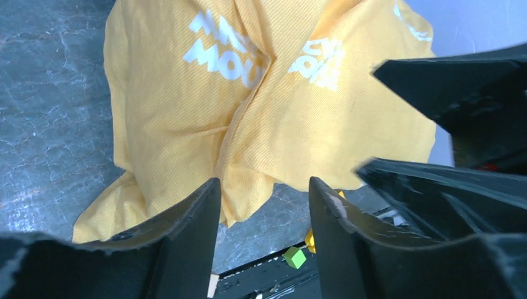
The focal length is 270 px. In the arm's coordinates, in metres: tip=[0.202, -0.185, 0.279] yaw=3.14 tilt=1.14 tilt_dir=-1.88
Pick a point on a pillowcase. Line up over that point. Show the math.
Pillowcase: pixel (249, 112)
Going straight down, the gripper lands at: (159, 191)
Offset right in the picture ≈ 0.037 m
Offset up in the picture ≈ 0.069 m
Picture right, in the arm's axes = (cos(yaw), sin(yaw)) = (cos(3.14), sin(3.14)) = (-1.000, 0.002)
Picture up, in the arm's axes = (-sin(yaw), cos(yaw)) = (-0.002, -1.000)
Move = offset right × picture right + offset up × picture up = 0.037 × (-1.000, 0.002) + 0.069 × (-0.002, -1.000) = (-0.037, -0.069) m
New position = tip + move = (0.202, -0.185) + (-0.037, -0.069) = (0.165, -0.254) m
Distance to move = √((-0.037)² + (-0.069)²) = 0.078 m
Lined up before the move (within 0.02 m)? 0.078 ≥ 0.02, so no
